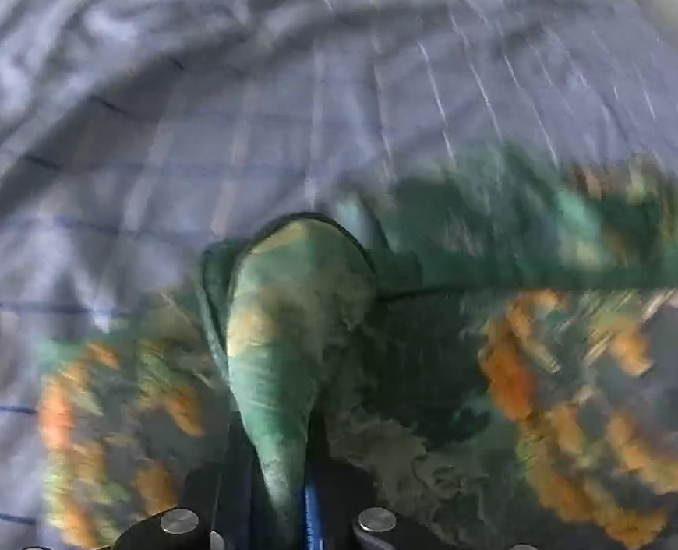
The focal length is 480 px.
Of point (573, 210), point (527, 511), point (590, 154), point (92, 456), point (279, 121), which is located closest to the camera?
point (92, 456)

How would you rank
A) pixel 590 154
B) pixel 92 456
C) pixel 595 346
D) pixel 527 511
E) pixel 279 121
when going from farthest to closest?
pixel 590 154
pixel 279 121
pixel 595 346
pixel 527 511
pixel 92 456

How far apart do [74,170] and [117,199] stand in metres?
0.036

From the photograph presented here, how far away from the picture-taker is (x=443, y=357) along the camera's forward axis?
182mm

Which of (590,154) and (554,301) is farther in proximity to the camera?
(590,154)

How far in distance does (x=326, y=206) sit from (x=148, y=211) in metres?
0.099

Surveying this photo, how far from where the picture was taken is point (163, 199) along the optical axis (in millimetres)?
250

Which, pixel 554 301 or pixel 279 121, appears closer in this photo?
pixel 554 301

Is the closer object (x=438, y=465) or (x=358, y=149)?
(x=438, y=465)

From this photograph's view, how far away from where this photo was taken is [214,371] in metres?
0.156

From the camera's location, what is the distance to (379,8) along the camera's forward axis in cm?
43.6

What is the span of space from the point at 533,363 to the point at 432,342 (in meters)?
0.046

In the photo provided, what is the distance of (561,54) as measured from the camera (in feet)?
1.563

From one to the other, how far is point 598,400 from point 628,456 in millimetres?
29

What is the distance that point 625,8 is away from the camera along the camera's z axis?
761 millimetres

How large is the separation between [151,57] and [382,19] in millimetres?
235

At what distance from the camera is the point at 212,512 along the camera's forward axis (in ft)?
0.244

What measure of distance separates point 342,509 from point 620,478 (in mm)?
152

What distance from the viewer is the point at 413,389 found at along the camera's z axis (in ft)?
0.565

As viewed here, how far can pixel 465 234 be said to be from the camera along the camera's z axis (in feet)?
0.718

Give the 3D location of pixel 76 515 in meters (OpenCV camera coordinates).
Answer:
(-0.080, 0.075, 0.120)

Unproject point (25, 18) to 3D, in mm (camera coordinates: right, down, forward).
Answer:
(-319, -283, 376)

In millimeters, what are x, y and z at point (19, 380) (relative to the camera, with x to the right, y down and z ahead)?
(-138, 45, 172)
